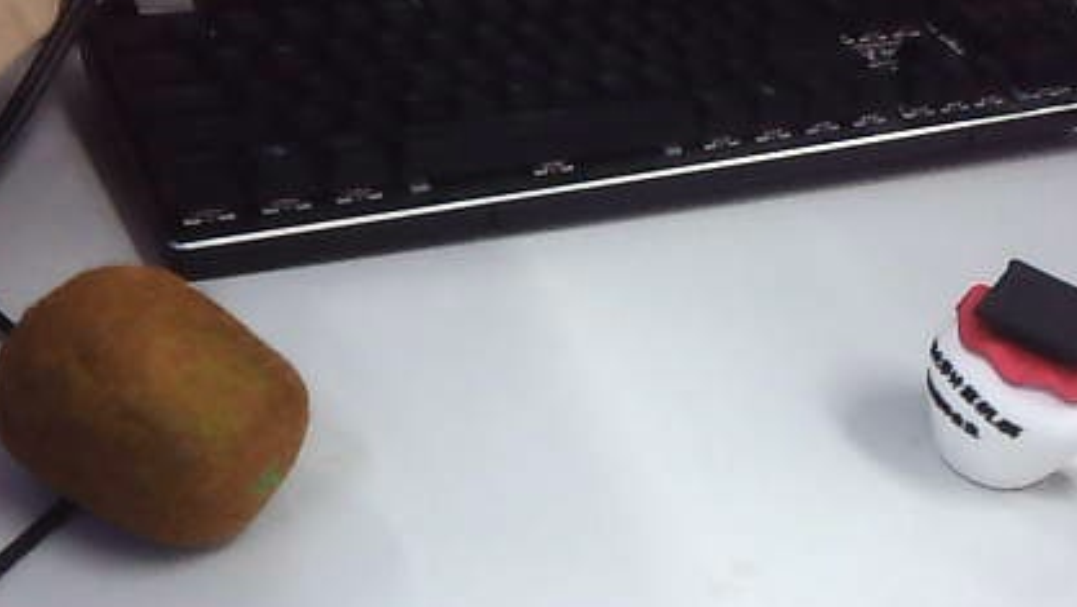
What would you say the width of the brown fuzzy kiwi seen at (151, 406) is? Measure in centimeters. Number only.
6.7
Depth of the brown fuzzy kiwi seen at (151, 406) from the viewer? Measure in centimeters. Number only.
25.2
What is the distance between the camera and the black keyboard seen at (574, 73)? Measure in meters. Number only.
0.421
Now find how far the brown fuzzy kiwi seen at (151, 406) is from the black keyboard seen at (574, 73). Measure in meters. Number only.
0.227
